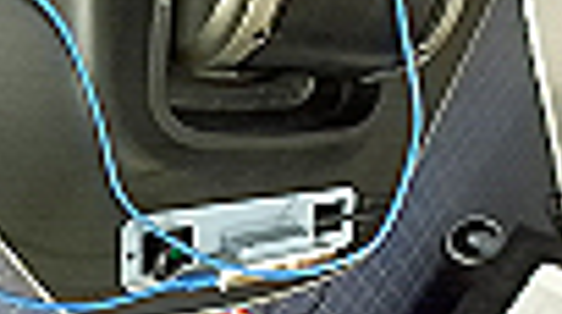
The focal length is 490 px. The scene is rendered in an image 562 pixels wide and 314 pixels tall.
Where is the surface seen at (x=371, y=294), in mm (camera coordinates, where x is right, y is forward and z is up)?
(210, 1158, -322)

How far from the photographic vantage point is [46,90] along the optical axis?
0.861 ft

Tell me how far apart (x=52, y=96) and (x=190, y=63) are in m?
0.078

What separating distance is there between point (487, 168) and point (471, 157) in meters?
0.105

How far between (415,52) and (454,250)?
1007mm

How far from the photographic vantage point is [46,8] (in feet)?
0.806

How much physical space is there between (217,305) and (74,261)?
0.117m

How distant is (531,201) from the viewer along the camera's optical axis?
1.592m

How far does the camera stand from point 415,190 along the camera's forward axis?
1153 millimetres

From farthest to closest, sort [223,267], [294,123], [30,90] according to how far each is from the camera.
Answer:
[294,123] > [223,267] > [30,90]

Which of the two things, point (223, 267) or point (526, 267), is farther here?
point (526, 267)

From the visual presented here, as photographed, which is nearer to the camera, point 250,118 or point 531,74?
point 250,118

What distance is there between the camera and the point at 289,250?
361mm

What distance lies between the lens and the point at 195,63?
0.275m

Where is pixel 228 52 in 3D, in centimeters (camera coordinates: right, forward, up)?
(-2.8, 26.1, 5.4)

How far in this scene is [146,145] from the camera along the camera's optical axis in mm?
303

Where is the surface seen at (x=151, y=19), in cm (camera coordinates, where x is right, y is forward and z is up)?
(-7.0, 26.6, 7.4)

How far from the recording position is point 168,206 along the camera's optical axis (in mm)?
323

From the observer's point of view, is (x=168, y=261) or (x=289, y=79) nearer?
(x=168, y=261)

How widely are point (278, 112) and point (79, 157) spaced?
178 mm

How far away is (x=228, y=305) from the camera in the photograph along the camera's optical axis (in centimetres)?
36.6

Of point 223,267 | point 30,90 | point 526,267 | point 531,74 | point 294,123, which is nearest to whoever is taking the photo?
point 30,90

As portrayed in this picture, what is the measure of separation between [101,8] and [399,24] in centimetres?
17.6
